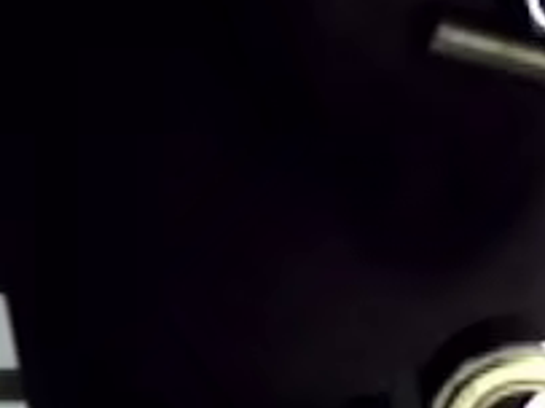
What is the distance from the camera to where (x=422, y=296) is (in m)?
0.207

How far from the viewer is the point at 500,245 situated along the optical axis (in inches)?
8.00

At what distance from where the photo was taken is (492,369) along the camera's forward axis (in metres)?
0.171

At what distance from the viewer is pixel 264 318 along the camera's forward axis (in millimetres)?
210

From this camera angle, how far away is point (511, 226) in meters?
0.201

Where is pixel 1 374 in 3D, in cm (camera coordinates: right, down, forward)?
(-6.4, 3.9, 23.4)

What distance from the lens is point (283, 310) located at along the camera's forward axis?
0.688ft

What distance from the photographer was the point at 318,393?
216 mm

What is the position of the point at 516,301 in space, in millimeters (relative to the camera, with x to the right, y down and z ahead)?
(50, 20, 208)

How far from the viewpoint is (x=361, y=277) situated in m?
0.206

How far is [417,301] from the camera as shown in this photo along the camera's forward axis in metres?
0.208
